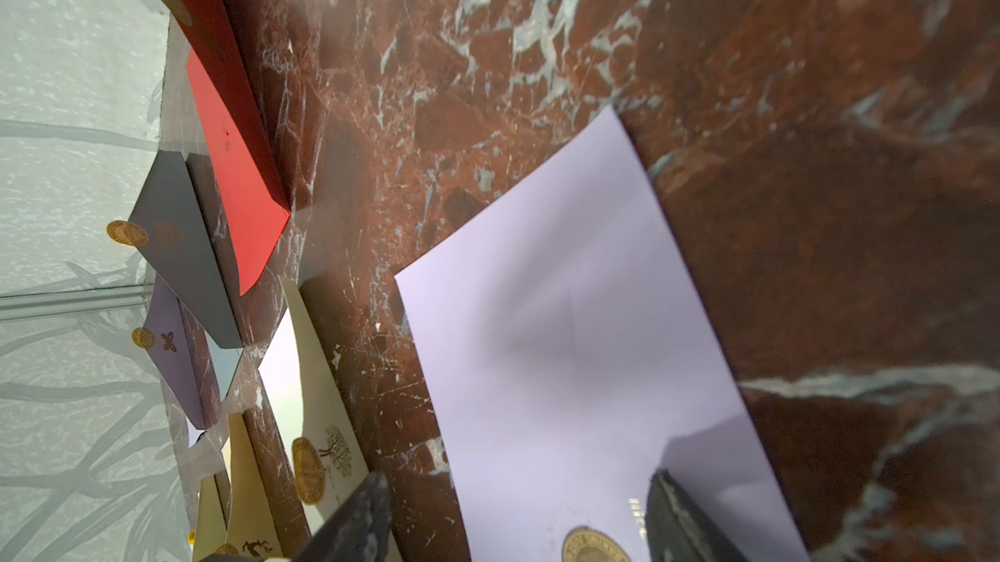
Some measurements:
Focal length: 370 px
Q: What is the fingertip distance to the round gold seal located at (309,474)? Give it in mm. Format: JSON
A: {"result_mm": 101}
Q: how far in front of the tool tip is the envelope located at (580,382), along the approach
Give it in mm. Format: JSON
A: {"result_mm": 22}
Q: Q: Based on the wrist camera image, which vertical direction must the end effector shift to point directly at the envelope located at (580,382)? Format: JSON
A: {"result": "up"}
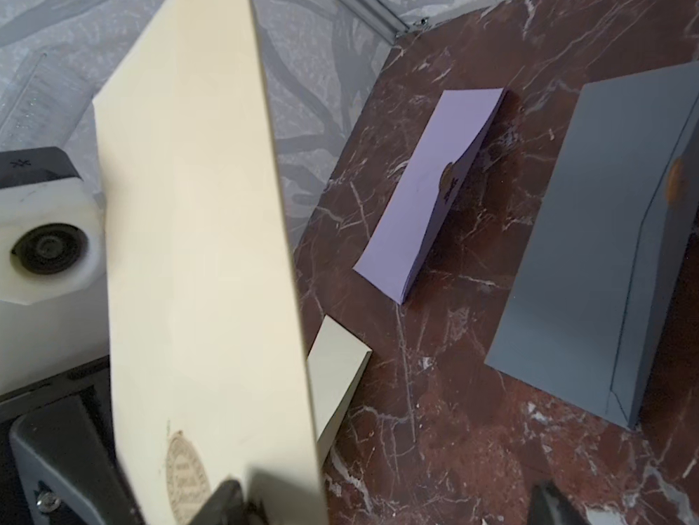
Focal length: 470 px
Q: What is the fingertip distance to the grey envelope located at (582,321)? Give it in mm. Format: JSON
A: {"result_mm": 238}
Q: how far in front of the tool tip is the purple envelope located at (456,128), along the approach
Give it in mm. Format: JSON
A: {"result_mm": 428}
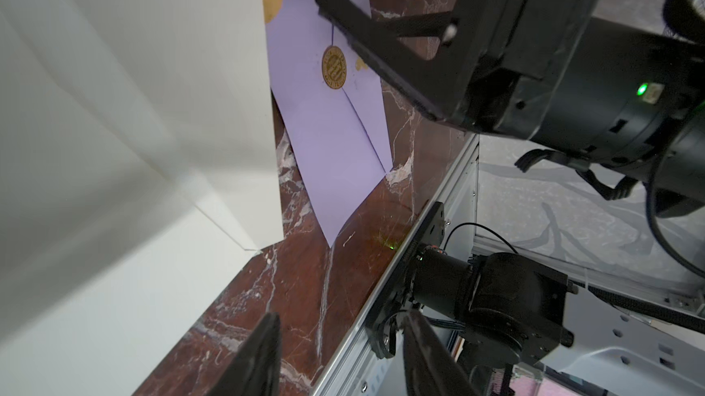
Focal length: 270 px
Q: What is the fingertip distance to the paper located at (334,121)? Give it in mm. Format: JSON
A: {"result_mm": 131}
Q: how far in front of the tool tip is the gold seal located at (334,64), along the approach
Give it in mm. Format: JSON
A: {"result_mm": 136}
